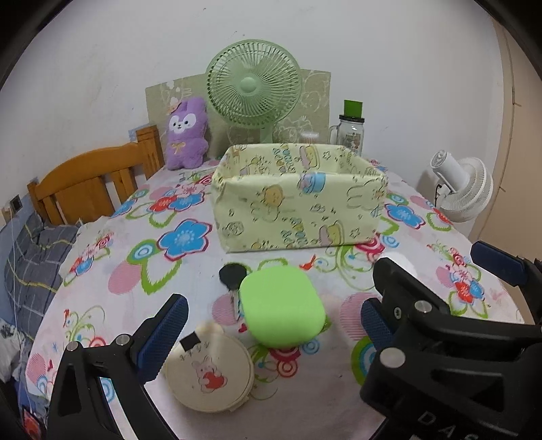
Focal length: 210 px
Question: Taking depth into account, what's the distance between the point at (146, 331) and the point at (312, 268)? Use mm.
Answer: About 190 mm apart.

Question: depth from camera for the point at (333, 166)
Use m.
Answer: Its depth is about 0.340 m.

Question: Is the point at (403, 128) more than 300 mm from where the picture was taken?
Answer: yep

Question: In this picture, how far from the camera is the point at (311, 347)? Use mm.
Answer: Close to 159 mm.

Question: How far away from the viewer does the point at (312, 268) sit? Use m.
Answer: Roughly 0.233 m.

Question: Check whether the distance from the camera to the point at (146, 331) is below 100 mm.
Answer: yep

